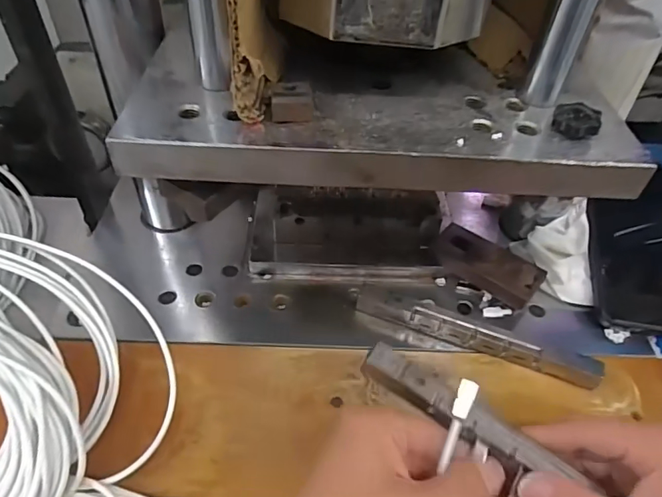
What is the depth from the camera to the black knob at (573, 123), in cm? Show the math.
Edge pixels: (551, 123), (601, 122)
Actual span across the line of sight ≈ 2.7 cm
Span in pixels = √((601 − 551)² + (123 − 122)²) = 50 px
Focal length ≈ 480 px
Depth = focal length × actual span ÷ span in pixels = 480 × 2.7 ÷ 50 = 25.9 cm
